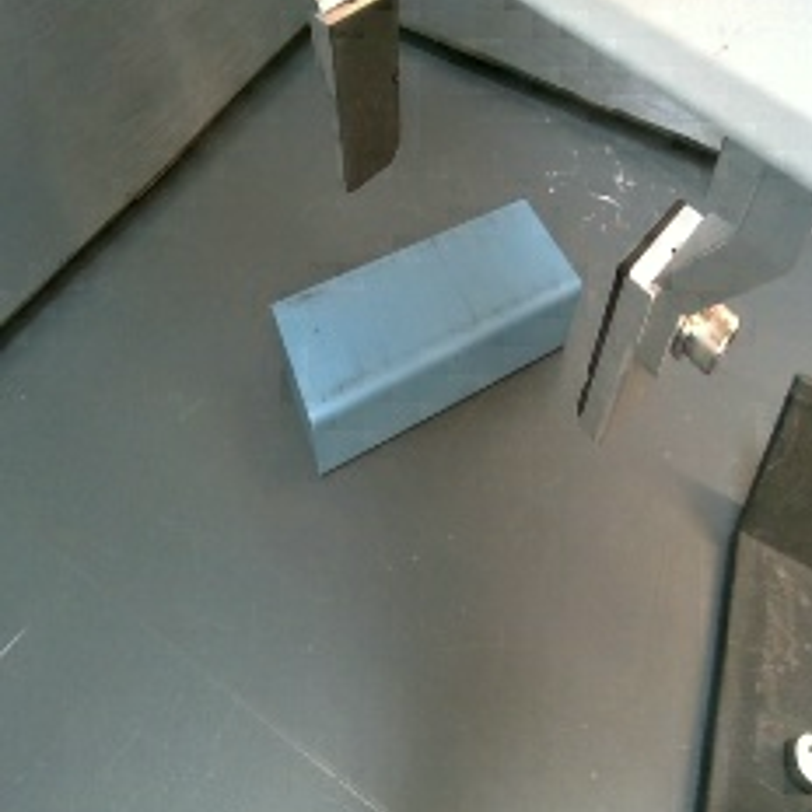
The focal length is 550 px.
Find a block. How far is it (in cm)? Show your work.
Position in the image: (386, 344)
Edges: (295, 390), (561, 257)
Size in the image = sqrt((561 - 295)^2 + (390 - 257)^2) = 297 px
Real size: about 9.9 cm
Distance from the camera = focal length * real size / size in the image = 550 * 9.9 / 297 = 18.3 cm
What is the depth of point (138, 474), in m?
0.18
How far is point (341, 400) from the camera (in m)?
0.17
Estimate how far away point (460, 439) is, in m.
0.19
